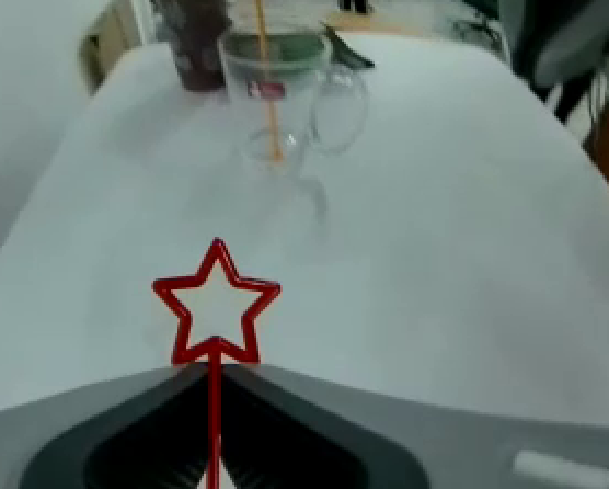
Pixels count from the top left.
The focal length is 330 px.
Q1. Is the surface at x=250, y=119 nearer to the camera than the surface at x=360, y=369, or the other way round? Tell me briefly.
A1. Looks like the surface at x=360, y=369.

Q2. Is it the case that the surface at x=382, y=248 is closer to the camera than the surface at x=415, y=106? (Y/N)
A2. Y

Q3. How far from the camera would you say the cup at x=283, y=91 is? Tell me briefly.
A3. 8.2 inches, roughly.

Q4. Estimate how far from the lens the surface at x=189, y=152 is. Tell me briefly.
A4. Close to 11.0 inches.

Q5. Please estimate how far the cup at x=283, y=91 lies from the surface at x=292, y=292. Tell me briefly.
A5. Close to 5.2 inches.

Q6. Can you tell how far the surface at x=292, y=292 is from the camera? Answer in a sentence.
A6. It's 8.4 inches away.

